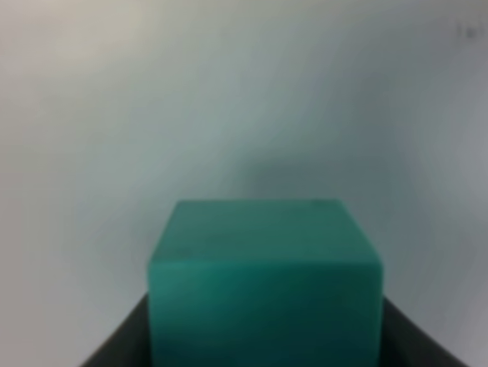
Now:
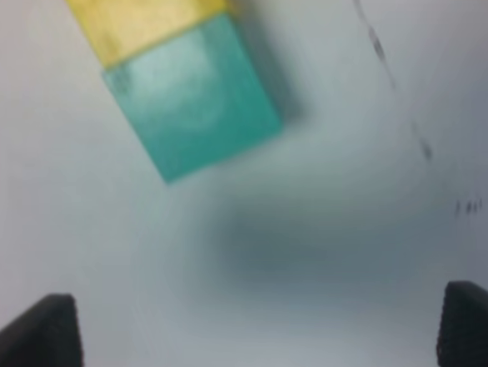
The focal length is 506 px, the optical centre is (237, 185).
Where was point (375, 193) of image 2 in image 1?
[385, 14]
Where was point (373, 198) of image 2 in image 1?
[382, 19]
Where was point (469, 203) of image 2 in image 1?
[475, 35]
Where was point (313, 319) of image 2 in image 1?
[298, 155]
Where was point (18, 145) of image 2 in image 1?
out of view
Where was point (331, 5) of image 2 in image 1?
out of view
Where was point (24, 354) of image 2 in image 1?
on the gripper
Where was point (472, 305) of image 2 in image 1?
on the gripper
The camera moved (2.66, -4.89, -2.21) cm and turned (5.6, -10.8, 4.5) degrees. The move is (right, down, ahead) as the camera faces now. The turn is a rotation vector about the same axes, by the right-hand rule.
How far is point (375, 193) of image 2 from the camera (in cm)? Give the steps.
Same point in image 1: (385, 14)
Lens distortion: small
Without the rotation = (385, 14) rotated by (-5.6, 10.8, -4.5) degrees = (476, 42)
Disparity in y = 42 - 193 = -151 px
Pixels from centre = 42 - 185 = -143 px
Depth = (focal length * move down - pixels from centre * move ahead) / disparity = (506 * (-4.89) - (-143) * (-2.21)) / (-151) = (-2474.34 - 316.03) / (-151) = -2790.37 / (-151) = 18.5 cm
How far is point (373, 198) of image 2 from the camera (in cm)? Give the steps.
Same point in image 1: (382, 19)
Lens distortion: small
Without the rotation = (382, 19) rotated by (-5.6, 10.8, -4.5) degrees = (474, 47)
Disparity in y = 47 - 198 = -151 px
Pixels from centre = 47 - 185 = -138 px
Depth = (focal length * move down - pixels from centre * move ahead) / disparity = (506 * (-4.89) - (-138) * (-2.21)) / (-151) = (-2474.34 - 304.98) / (-151) = -2779.32 / (-151) = 18.4 cm
